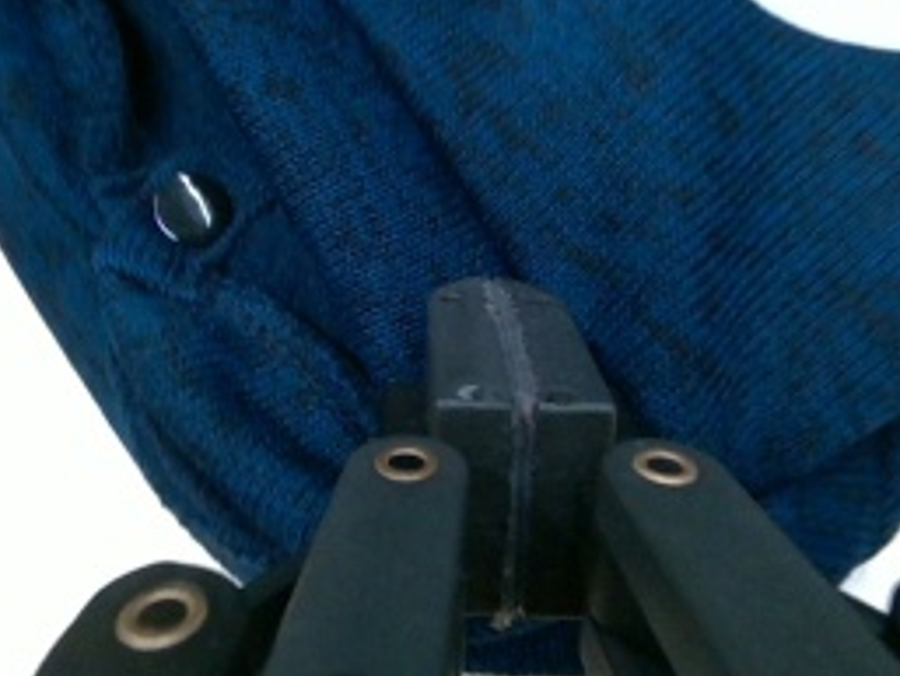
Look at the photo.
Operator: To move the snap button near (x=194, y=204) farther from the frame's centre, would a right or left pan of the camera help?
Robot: right
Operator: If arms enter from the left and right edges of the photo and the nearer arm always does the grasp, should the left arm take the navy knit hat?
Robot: no
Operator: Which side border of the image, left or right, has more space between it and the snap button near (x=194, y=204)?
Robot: right
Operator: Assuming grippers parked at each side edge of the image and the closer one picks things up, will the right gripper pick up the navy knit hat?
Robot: yes
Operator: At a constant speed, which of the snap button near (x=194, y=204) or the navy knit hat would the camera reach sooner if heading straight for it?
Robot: the navy knit hat
